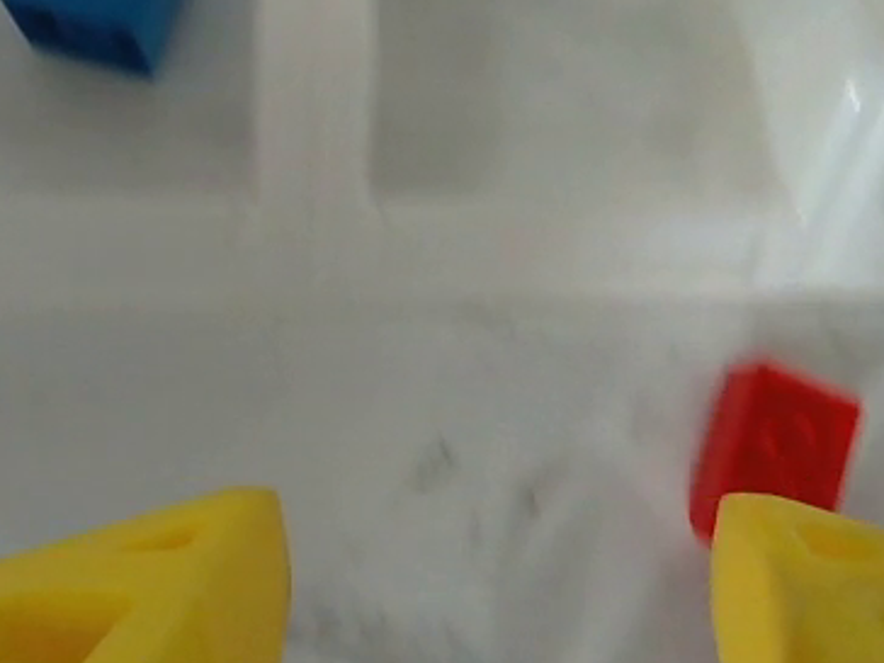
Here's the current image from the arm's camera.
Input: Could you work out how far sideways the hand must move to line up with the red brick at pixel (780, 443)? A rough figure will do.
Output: 3 inches to the right, more or less.
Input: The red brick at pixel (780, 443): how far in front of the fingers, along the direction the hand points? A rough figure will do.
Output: 5 inches from the fingertips.
